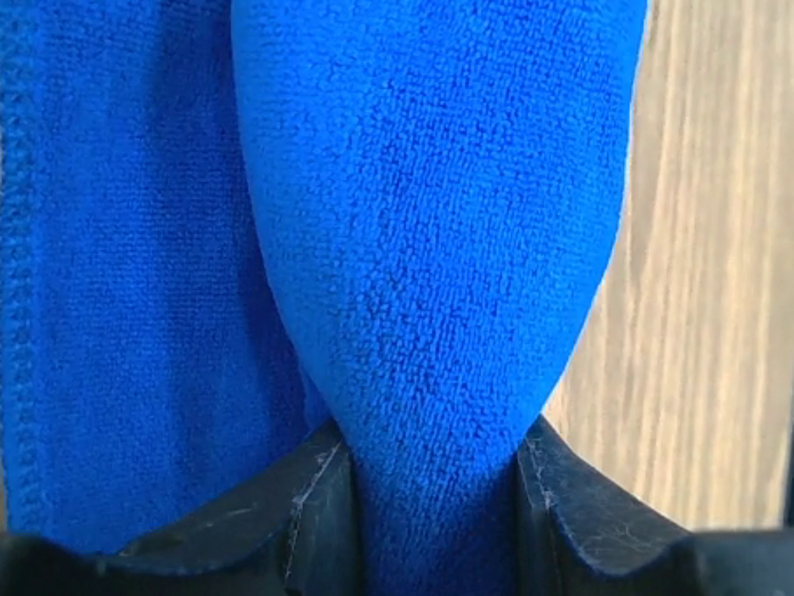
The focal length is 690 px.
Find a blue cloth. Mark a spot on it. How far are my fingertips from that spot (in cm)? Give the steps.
Where the fingertips would meet: pixel (439, 411), depth: about 14.9 cm
Blue cloth: pixel (436, 60), depth: about 10.5 cm
Forward = object depth - fingertip depth = 10.5 - 14.9 = -4.4 cm
Right of the fingertips: about 0.1 cm
Down from the fingertips: about -5.9 cm
Distance = sqrt(forward^2 + right^2 + down^2) = sqrt((-4.4)^2 + 0.1^2 + (-5.9)^2) = 7.4 cm
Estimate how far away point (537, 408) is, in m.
0.119
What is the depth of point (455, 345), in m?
0.110
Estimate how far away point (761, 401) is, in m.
0.274
